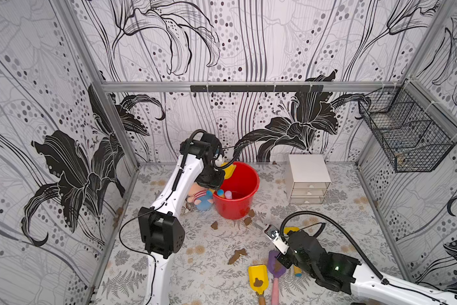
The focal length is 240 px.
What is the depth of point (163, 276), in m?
0.615
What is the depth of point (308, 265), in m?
0.588
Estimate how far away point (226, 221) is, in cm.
101.4
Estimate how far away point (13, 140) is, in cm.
58.1
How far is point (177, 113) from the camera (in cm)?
104.9
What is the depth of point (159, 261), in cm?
60.1
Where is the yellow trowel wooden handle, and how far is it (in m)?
(258, 274), 0.863 m
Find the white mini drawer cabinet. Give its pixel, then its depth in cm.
(308, 180), 97.2 cm
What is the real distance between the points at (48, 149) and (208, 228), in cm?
60.4
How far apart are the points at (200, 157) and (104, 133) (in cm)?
59.9
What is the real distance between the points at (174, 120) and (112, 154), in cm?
31.9
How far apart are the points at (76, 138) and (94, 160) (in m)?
0.125
